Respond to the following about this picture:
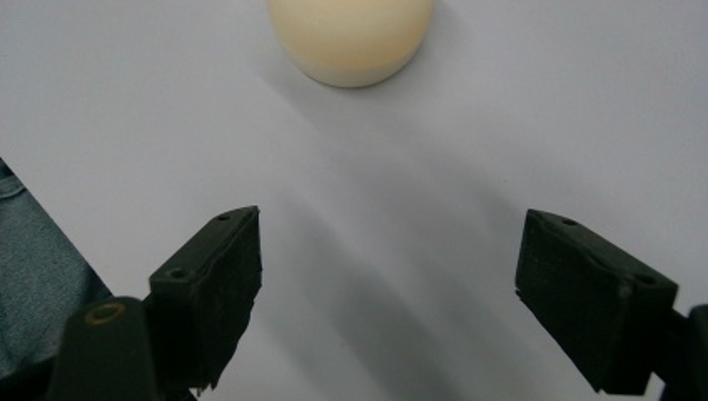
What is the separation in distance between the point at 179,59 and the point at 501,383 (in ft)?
0.615

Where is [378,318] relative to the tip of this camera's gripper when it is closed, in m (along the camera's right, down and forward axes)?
(0.000, 0.037, 0.022)

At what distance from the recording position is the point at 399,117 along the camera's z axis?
15.4cm

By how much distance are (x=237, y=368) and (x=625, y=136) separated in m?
0.179

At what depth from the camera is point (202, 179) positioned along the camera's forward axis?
0.491 feet

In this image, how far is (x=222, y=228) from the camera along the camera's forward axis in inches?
3.22

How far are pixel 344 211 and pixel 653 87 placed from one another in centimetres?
14.3

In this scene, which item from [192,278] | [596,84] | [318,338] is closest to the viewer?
[192,278]

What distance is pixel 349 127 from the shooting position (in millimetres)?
153

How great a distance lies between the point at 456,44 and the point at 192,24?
4.81 inches

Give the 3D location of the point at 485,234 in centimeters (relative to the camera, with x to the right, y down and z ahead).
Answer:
(5.1, 1.3, 14.1)

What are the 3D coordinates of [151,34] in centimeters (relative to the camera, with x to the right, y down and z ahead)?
(-9.4, -7.7, 16.7)

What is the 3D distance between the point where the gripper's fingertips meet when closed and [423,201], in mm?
38

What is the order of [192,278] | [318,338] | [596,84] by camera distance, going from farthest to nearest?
1. [596,84]
2. [318,338]
3. [192,278]

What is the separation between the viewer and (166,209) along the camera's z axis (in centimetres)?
14.7

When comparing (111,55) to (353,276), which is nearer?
(353,276)

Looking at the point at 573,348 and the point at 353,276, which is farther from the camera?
the point at 353,276

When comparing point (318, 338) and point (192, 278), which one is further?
point (318, 338)

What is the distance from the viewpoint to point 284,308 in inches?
5.36

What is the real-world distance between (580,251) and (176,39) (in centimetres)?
18.0

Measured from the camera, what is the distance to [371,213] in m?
0.144

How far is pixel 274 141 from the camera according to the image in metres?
0.153

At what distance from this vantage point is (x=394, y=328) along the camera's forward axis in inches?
5.24

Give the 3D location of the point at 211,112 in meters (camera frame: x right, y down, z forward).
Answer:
(-0.062, -0.038, 0.157)

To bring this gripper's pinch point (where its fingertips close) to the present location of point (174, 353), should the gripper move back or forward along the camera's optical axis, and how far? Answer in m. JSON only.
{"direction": "back", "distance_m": 0.047}

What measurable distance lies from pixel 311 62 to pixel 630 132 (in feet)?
0.440

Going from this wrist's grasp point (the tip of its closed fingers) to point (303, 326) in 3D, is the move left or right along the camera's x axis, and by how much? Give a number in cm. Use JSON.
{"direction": "left", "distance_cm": 2.7}
